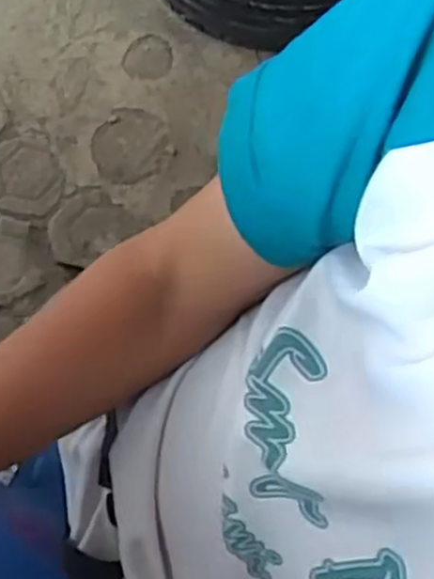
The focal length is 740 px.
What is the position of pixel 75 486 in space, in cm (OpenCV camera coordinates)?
(-10.3, 14.1, 53.5)

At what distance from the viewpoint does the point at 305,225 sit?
341 mm

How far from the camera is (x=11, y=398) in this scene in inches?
16.06

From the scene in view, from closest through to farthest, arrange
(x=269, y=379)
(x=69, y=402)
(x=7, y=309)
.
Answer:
(x=269, y=379), (x=69, y=402), (x=7, y=309)

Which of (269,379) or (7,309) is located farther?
(7,309)

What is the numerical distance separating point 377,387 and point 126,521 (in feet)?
0.606

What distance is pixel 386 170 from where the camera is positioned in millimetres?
278

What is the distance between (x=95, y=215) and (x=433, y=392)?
4.115 ft

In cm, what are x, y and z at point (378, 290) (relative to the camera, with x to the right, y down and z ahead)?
(5.8, 0.0, 28.5)

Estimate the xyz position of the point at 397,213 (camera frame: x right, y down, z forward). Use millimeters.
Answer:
(65, -28, 282)

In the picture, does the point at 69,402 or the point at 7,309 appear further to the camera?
the point at 7,309

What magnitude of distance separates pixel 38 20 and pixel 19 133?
1.227ft

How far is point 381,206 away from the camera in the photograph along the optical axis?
0.288m

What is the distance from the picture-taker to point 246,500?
347mm

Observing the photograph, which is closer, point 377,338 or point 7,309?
point 377,338

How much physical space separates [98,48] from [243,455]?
4.492 ft

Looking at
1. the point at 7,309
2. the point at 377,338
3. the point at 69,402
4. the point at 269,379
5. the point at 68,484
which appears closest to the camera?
the point at 377,338

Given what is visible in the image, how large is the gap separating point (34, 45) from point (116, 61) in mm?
178

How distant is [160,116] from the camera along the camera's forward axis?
1.540 metres

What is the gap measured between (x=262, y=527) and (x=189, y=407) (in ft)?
0.273

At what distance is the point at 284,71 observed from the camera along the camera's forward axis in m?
0.340

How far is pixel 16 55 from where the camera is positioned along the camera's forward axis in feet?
4.893

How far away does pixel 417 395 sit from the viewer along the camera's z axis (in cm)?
27.9
